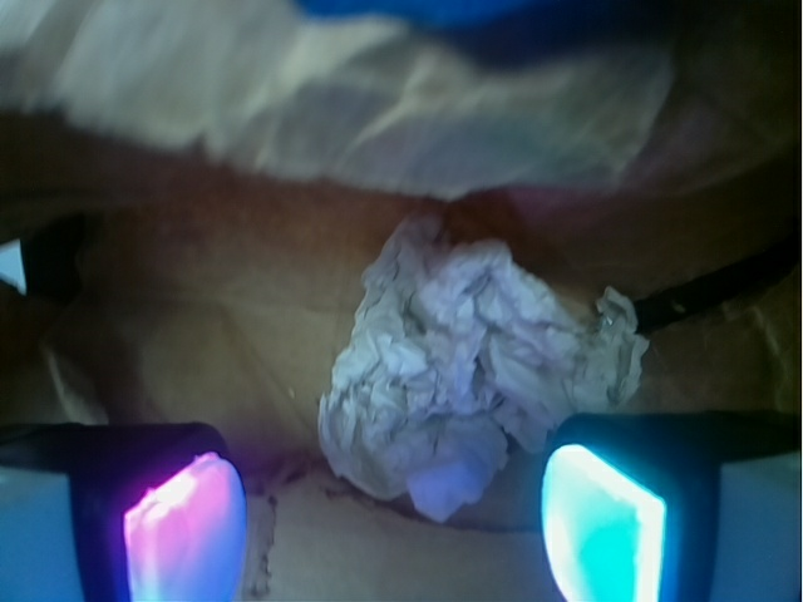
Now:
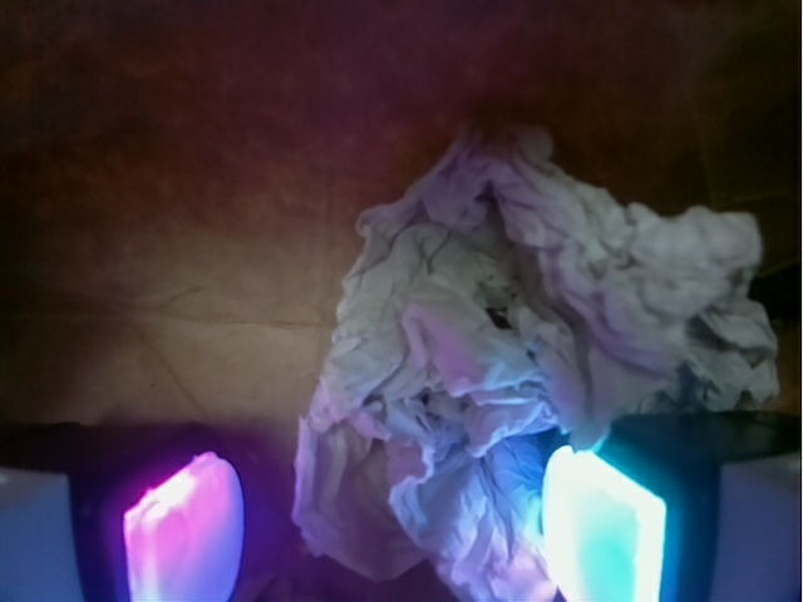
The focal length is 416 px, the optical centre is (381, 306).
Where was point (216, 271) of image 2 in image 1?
[273, 271]
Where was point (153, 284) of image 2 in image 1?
[232, 277]
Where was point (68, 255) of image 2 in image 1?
[178, 256]
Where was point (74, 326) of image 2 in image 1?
[179, 302]
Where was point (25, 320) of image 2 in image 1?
[146, 296]
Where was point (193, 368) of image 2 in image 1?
[256, 333]
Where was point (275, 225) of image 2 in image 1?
[313, 244]
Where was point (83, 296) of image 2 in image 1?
[186, 282]
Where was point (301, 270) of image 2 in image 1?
[328, 274]
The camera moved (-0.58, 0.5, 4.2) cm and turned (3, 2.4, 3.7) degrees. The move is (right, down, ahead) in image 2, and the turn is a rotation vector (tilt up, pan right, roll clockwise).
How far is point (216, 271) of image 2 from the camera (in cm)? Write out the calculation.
In image 1: (273, 271)
Lens distortion: small
Corrected for the turn = (273, 271) rotated by (-3, -2.4, -3.7) degrees = (253, 300)
Disparity in x = 253 − 216 = 37 px
Pixels from centre = 253 − 381 = -128 px
Depth = (focal length × move right − pixels from centre × move ahead) ÷ disparity = (416 × (-0.58) − (-128) × 4.2) ÷ 37 = (-241.28 − (-537.6)) ÷ 37 = 296.32 ÷ 37 = 8.0 cm
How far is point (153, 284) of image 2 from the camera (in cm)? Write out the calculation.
In image 1: (232, 277)
Lens distortion: small
Corrected for the turn = (232, 277) rotated by (-3, -2.4, -3.7) degrees = (211, 309)
Disparity in x = 211 − 153 = 58 px
Pixels from centre = 211 − 381 = -170 px
Depth = (focal length × move right − pixels from centre × move ahead) ÷ disparity = (416 × (-0.58) − (-170) × 4.2) ÷ 58 = (-241.28 − (-714)) ÷ 58 = 472.72 ÷ 58 = 8.2 cm
